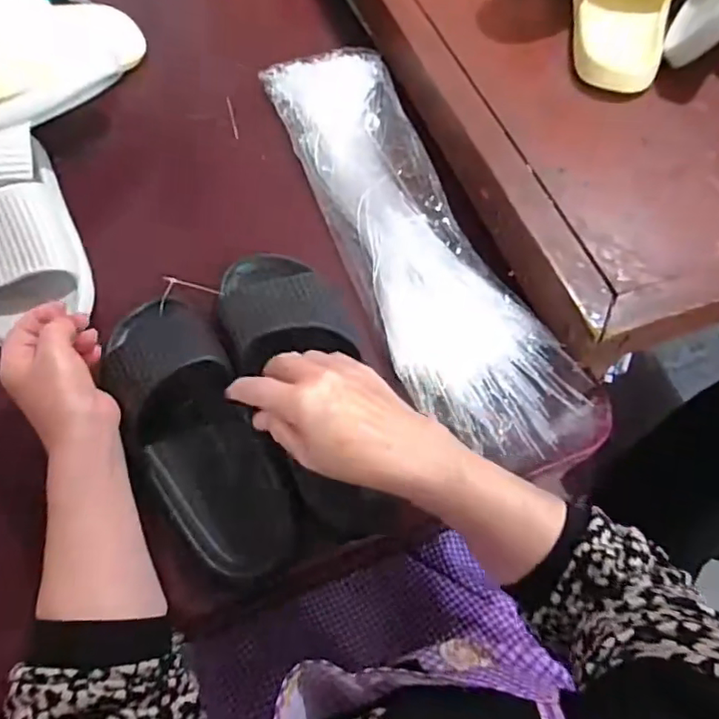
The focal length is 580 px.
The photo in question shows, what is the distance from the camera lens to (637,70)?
1.862ft

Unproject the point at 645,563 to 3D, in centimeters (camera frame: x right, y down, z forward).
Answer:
(18.8, 13.4, 38.3)

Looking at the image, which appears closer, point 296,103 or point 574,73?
point 574,73

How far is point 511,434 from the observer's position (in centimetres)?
48.8

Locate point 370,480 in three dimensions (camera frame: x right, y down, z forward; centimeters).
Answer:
(0.7, 7.8, 37.6)

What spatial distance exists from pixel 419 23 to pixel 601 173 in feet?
0.846

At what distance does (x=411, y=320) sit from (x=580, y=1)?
1.337 ft

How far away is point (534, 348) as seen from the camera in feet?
1.663

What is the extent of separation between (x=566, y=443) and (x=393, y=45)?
0.474 metres

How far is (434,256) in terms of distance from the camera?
1.818ft

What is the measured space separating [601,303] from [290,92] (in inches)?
16.89

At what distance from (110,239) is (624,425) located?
117.9 centimetres

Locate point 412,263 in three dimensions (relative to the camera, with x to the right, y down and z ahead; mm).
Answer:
(50, -90, 551)

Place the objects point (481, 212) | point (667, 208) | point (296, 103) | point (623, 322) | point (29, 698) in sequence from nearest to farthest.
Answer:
point (29, 698)
point (623, 322)
point (667, 208)
point (481, 212)
point (296, 103)

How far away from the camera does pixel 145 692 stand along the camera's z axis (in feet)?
1.212

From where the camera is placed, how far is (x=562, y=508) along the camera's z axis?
40.4 centimetres

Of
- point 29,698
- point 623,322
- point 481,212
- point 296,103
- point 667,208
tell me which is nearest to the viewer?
point 29,698

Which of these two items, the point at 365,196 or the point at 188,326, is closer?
the point at 188,326

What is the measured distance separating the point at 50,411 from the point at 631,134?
1.842 feet

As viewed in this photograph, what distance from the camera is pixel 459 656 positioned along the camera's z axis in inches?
23.14

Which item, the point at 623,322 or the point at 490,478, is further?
the point at 623,322

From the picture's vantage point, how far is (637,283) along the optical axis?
0.475 meters

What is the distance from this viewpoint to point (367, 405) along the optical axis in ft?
1.237
